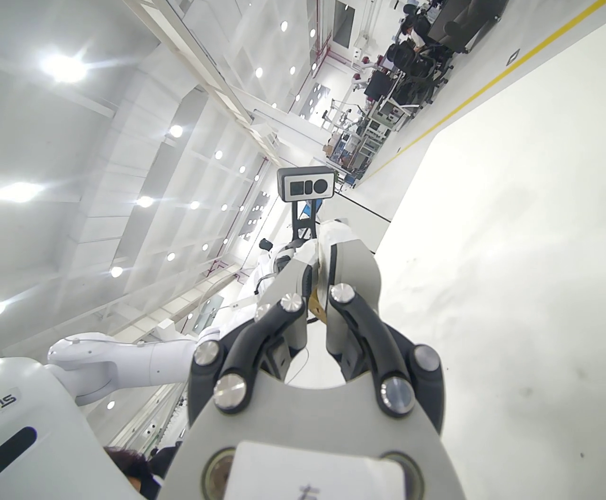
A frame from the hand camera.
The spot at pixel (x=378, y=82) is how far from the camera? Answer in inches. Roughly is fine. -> That's 205 in.
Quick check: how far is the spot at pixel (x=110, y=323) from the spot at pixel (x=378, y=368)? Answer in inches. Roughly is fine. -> I'd say 257 in.
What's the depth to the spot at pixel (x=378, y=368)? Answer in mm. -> About 72 mm from the camera.
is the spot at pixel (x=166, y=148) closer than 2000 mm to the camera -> No.
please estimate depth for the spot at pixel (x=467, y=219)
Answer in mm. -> 332 mm.
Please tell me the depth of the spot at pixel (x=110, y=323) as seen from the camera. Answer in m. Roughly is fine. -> Estimated at 4.76 m.
